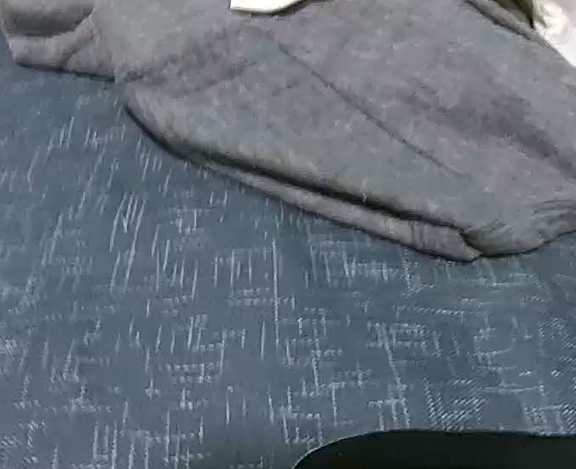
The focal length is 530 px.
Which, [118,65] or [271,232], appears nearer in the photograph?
[271,232]

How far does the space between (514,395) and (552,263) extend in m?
0.074

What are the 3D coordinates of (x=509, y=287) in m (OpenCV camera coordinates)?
(0.088, 0.018, 0.197)

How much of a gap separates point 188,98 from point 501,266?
14.9cm

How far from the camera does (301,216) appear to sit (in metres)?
0.209

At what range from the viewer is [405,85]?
22.4 cm

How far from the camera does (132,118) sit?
24.6 centimetres

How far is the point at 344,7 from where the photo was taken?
0.237 meters

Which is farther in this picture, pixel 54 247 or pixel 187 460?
pixel 54 247

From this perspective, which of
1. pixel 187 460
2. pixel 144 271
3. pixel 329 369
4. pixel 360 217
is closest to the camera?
pixel 187 460

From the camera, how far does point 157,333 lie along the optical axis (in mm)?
165

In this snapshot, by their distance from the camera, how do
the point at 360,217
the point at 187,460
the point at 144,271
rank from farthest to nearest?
the point at 360,217, the point at 144,271, the point at 187,460

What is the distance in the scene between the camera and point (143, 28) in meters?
0.233

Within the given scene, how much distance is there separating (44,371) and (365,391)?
10.3 centimetres

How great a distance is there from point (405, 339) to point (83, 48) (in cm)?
22.8

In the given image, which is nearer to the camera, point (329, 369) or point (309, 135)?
point (329, 369)

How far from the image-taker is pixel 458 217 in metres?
0.200

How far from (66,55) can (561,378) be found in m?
0.292

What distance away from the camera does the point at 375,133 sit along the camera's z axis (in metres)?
0.217

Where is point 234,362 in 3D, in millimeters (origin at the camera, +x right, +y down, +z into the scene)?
(-17, 40, 160)

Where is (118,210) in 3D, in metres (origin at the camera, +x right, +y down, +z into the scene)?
(-0.067, -0.012, 0.203)

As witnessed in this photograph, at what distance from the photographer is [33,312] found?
0.547ft

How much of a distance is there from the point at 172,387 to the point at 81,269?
0.060 m
